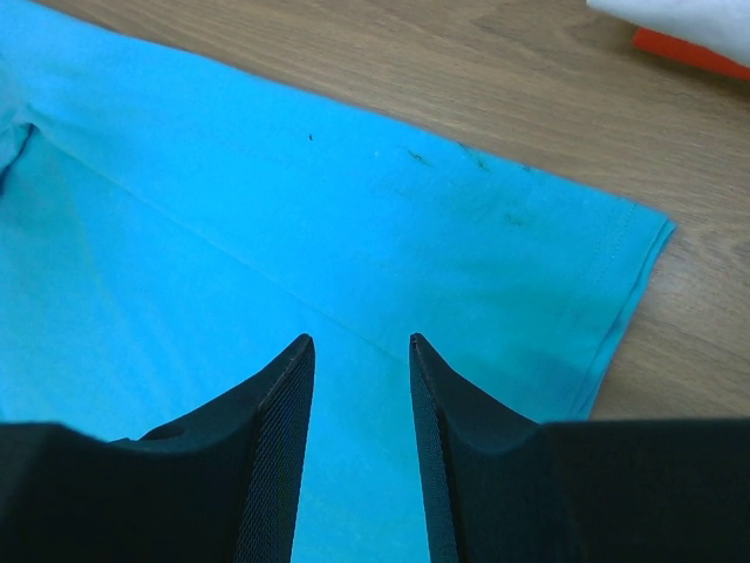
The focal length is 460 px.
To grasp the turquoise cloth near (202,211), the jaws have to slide left.
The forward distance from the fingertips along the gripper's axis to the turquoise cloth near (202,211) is 5.0 in.
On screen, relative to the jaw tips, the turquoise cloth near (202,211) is higher.
